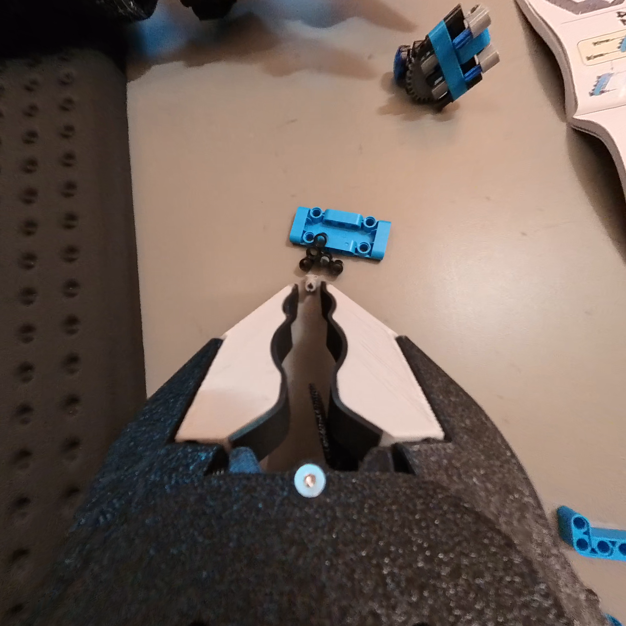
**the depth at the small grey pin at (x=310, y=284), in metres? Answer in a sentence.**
The distance from the camera to the small grey pin at (x=310, y=284) is 0.153 metres.

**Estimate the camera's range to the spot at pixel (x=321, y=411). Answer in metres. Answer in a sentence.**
In camera coordinates, the spot at pixel (x=321, y=411) has a depth of 0.142 metres.

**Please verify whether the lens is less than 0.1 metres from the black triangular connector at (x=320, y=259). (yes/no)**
no

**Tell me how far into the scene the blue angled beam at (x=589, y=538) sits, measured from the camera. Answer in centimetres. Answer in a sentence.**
Relative to the camera, the blue angled beam at (x=589, y=538) sits at a depth of 11.2 centimetres.

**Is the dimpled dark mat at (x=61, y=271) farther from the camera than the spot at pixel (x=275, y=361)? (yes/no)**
yes

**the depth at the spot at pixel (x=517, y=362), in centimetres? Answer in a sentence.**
The spot at pixel (x=517, y=362) lies at roughly 13.6 centimetres from the camera.

